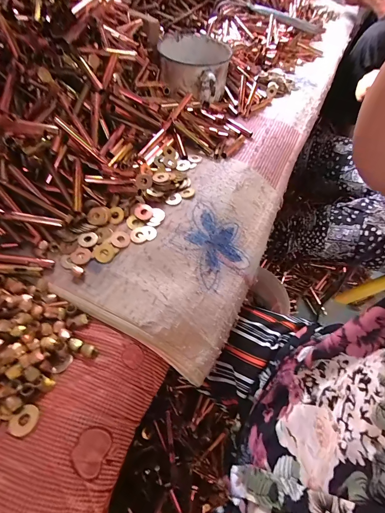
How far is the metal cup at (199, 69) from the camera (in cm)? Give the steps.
Edges: (158, 53), (232, 53)
Physical span ≈ 15.2 cm
Span in the image = 232 − 158 = 74 px
Focal length ≈ 270 px
Depth = focal length × physical span ÷ span in the image = 270 × 15.2 ÷ 74 = 55.5 cm
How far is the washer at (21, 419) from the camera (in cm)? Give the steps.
Edges: (9, 433), (38, 408)
Physical span ≈ 3.5 cm
Span in the image = √((38 − 9)² + (433 − 408)²) = 38 px
Depth = focal length × physical span ÷ span in the image = 270 × 3.5 ÷ 38 = 24.9 cm
